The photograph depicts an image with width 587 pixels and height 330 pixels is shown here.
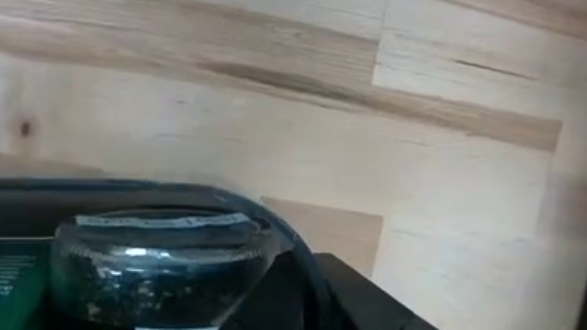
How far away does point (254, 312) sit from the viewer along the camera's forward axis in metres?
0.075

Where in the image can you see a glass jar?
(152, 291)

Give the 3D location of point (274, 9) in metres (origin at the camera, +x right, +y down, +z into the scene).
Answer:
(-0.006, -0.051, 0.165)

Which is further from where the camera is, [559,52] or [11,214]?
[559,52]

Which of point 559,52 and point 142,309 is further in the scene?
point 559,52

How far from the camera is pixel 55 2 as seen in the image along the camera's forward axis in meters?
0.156

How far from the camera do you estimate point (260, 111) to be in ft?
0.549

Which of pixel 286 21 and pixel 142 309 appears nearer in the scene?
pixel 142 309

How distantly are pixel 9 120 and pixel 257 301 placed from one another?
0.402 ft

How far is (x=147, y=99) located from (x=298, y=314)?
4.29 inches

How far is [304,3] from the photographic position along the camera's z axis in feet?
0.545

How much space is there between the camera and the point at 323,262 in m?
0.099

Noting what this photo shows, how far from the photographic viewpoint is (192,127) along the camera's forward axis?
165mm

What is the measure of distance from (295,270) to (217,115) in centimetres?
8.4

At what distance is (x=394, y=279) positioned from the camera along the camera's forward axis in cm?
17.8

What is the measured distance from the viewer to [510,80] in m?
0.177

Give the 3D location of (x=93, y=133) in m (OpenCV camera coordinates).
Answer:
(-0.066, -0.010, 0.161)

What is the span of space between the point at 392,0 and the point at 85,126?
4.33 inches
